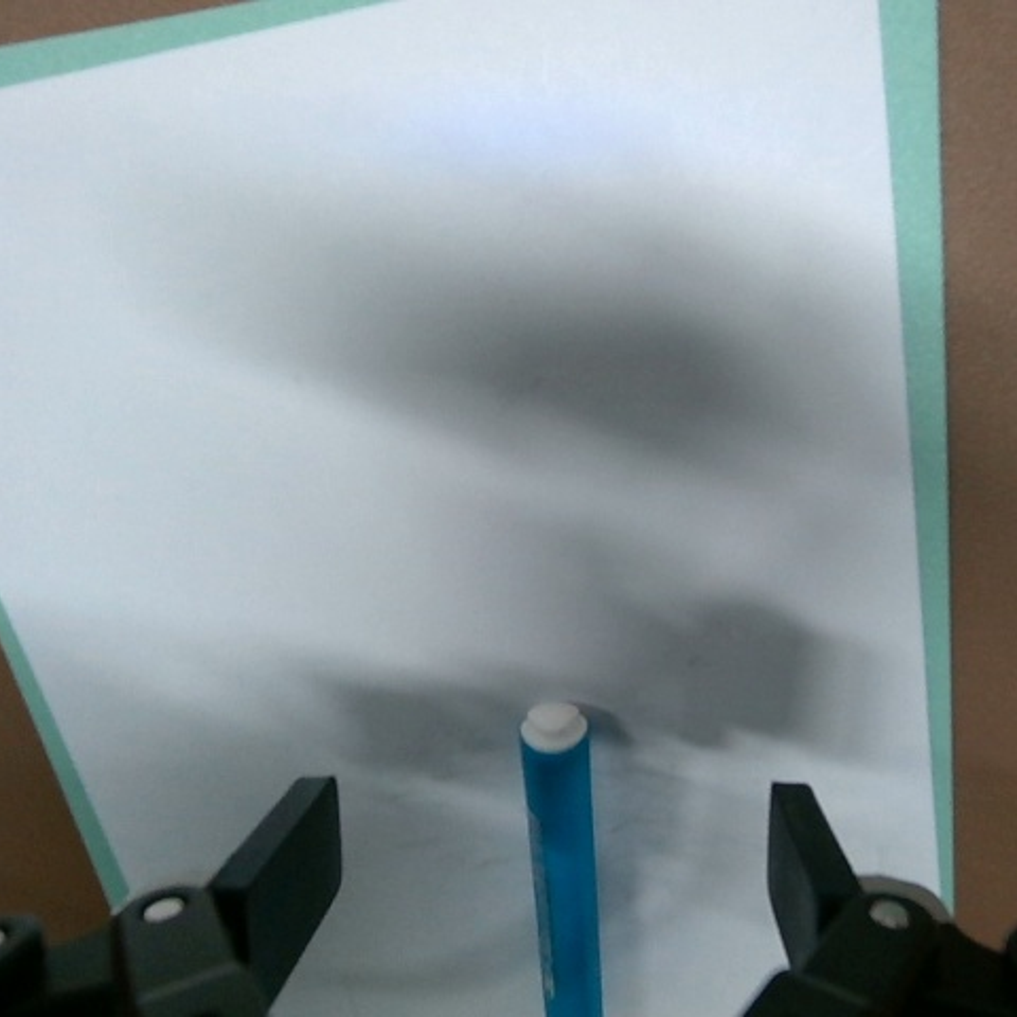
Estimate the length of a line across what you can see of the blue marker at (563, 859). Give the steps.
Physical span ≈ 1.5 cm
Edge pixels: (532, 861), (596, 857)
Span in the image = √((596 - 532)² + (861 - 857)²) = 64 px
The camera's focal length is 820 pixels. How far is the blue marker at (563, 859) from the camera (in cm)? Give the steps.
Distance from the camera = focal length × physical span / span in the image = 820 × 1.5 / 64 = 19.2 cm
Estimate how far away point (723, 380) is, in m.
0.168
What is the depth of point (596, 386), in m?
0.169
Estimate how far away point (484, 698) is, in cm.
19.3
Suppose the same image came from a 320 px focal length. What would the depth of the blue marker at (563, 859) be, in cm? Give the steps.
Distance from the camera = focal length × physical span / span in the image = 320 × 1.5 / 64 = 7.5 cm
